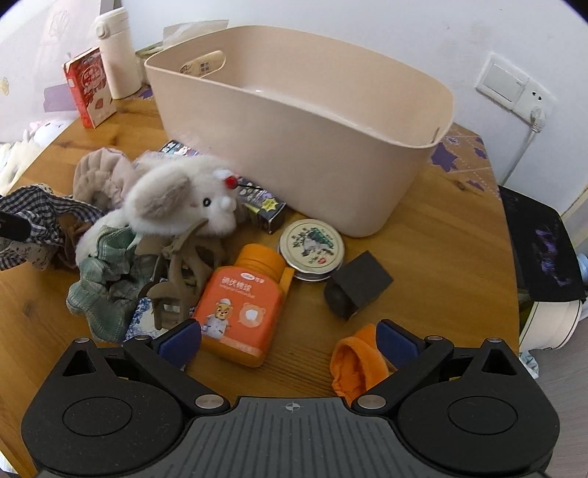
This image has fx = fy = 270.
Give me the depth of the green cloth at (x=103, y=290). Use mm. 150 millimeters
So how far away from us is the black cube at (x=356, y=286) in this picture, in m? 0.189 meters
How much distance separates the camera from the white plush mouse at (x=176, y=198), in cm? 14.9 centimeters
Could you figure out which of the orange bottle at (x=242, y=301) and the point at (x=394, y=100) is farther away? the point at (x=394, y=100)
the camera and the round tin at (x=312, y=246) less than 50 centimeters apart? yes
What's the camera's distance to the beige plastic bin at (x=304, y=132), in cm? 15.9 centimeters
